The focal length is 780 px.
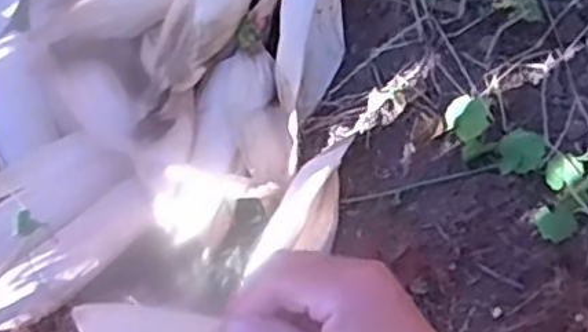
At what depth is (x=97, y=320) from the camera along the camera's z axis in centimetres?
34.7

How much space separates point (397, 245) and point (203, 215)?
19.9 centimetres

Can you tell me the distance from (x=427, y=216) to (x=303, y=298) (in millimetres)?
423

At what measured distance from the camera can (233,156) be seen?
788 millimetres

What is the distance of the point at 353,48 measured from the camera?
824 mm

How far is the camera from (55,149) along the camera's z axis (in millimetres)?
828

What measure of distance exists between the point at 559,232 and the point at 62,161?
50.1 cm

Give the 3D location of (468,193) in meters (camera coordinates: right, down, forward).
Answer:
(0.168, 0.026, 0.741)

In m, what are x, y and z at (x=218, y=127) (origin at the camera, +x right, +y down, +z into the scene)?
(-0.075, -0.039, 0.791)

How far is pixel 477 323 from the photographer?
0.715 meters

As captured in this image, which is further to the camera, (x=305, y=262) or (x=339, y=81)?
(x=339, y=81)

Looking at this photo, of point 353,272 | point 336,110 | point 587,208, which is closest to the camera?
point 353,272

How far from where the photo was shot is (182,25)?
0.794 m

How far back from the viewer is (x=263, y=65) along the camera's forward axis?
2.689 feet

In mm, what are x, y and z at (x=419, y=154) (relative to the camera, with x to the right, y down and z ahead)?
(126, -11, 779)

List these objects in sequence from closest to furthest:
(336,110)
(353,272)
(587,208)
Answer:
(353,272) → (587,208) → (336,110)

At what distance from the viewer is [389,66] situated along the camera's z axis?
0.799 metres

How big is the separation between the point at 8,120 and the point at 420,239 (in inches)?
17.82

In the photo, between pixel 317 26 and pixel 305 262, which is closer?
pixel 305 262

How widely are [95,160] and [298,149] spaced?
209 mm

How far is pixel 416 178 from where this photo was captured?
772 millimetres

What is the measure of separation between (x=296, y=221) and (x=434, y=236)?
13.3 cm

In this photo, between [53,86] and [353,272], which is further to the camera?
[53,86]
